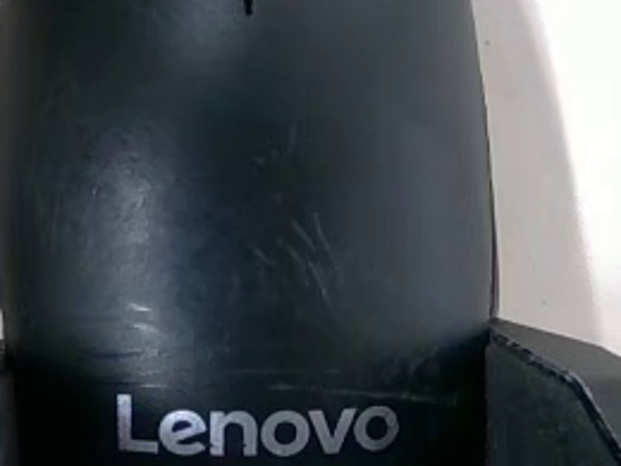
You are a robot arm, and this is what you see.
[request] Find the distance between the point at (557, 287) and the camera. I need it in inches. Roughly is fine.
[reply] 5 in
[request] Please estimate how far the point at (557, 287) lies from the point at (306, 37). I need it in inches. Roughly is fine.
[reply] 2 in
[request] How far does the point at (137, 216) sit from the point at (311, 445) in inches? Roughly is fine.
[reply] 1 in
[request] Give me the range from the camera to the point at (80, 259). I need it in inches. Roughly is fine.
[reply] 4 in
[request] Tell me if the point at (137, 216) is beyond 6.9 in from the camera.
[reply] no
